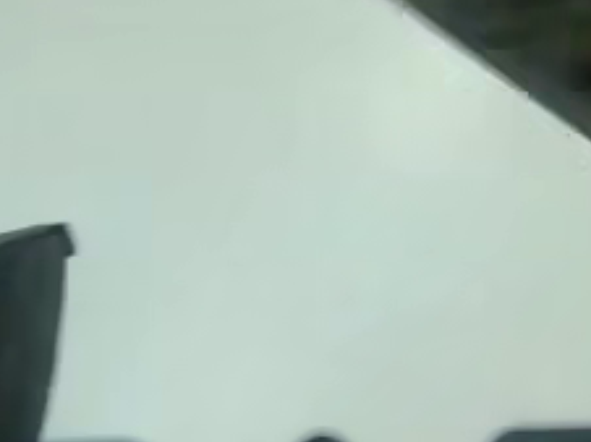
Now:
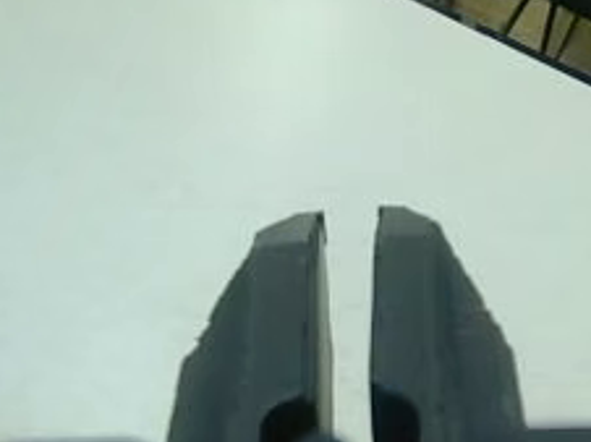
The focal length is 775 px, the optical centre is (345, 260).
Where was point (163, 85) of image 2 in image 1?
[276, 192]
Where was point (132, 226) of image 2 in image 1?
[211, 353]
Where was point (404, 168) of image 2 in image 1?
[495, 314]
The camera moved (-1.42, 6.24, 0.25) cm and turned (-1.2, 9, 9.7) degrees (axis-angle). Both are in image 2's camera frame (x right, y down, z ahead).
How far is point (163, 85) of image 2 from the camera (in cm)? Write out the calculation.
In image 1: (276, 192)
Lens distortion: small
Without the rotation = (276, 192) rotated by (1.2, -9, -9.7) degrees = (138, 197)
Parallax in y = 197 - 85 = 112 px
Pixels from centre = 197 - 260 = -63 px
Depth = (focal length * move down - pixels from centre * move ahead) / parallax = (775 * 6.24 - (-63) * 0.25) / 112 = (4836 - (-15.75)) / 112 = 4851.75 / 112 = 43.3 cm
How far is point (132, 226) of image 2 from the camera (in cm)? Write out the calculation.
In image 1: (211, 353)
Lens distortion: small
Without the rotation = (211, 353) rotated by (1.2, -9, -9.7) degrees = (99, 372)
Parallax in y = 372 - 226 = 146 px
Pixels from centre = 372 - 260 = 112 px
Depth = (focal length * move down - pixels from centre * move ahead) / parallax = (775 * 6.24 - 112 * 0.25) / 146 = (4836 - 28) / 146 = 4808 / 146 = 32.9 cm
